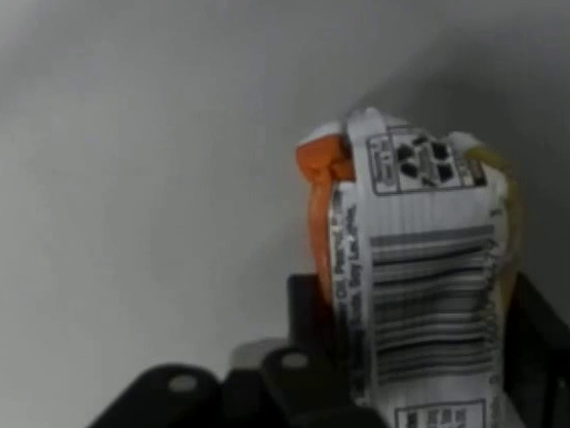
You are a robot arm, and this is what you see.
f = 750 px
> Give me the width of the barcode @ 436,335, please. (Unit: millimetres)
23 millimetres.
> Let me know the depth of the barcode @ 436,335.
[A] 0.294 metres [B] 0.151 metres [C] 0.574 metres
[B]
